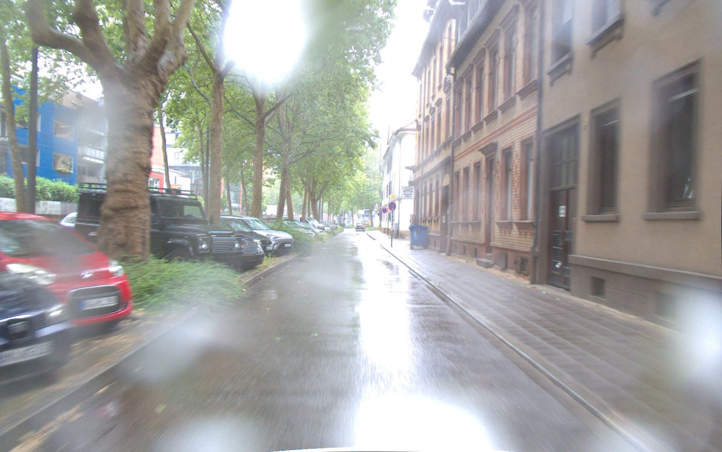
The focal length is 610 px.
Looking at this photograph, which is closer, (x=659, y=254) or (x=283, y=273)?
(x=659, y=254)

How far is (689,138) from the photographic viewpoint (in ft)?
29.5

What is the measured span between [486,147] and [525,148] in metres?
3.71

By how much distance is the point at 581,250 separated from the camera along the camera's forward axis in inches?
477

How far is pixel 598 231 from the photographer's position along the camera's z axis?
1130 centimetres

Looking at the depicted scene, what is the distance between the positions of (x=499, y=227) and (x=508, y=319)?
9.51 m

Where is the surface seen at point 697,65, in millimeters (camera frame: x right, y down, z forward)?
(4454, -2010, 8182)

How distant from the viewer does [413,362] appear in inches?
273

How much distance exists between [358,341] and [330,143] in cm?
4188

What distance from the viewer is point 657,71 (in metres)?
9.25

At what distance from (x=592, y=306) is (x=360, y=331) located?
457 cm

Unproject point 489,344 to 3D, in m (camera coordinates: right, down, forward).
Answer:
(1.61, 1.52, 8.00)

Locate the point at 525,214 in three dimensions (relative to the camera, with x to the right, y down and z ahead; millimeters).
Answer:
(4298, -212, 16437)

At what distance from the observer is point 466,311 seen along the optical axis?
10.9 meters

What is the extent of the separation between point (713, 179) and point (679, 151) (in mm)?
1451

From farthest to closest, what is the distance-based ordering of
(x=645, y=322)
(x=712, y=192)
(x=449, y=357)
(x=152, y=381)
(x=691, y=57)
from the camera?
(x=645, y=322)
(x=691, y=57)
(x=712, y=192)
(x=449, y=357)
(x=152, y=381)

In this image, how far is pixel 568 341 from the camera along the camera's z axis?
7952mm

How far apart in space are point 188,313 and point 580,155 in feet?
26.4

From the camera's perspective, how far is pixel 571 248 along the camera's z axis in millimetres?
13485

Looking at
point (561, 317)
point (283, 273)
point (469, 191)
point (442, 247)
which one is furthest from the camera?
point (442, 247)

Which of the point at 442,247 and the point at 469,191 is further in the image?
the point at 442,247

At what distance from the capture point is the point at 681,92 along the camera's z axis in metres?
8.80

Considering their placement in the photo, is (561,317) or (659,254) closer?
(659,254)
